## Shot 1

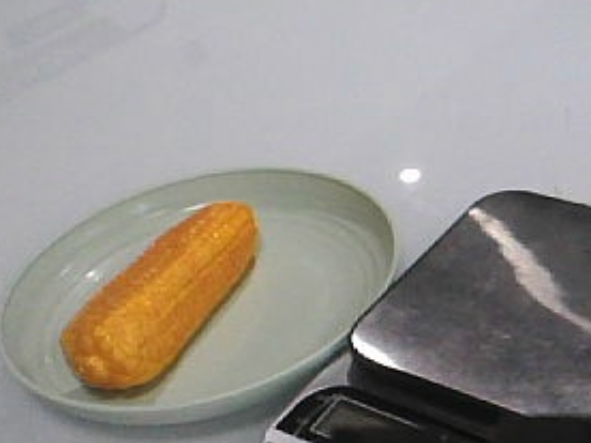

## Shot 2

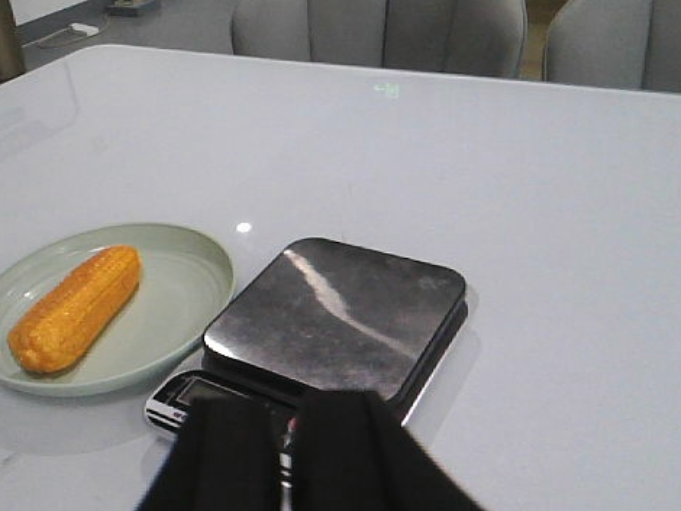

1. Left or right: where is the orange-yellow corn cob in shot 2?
left
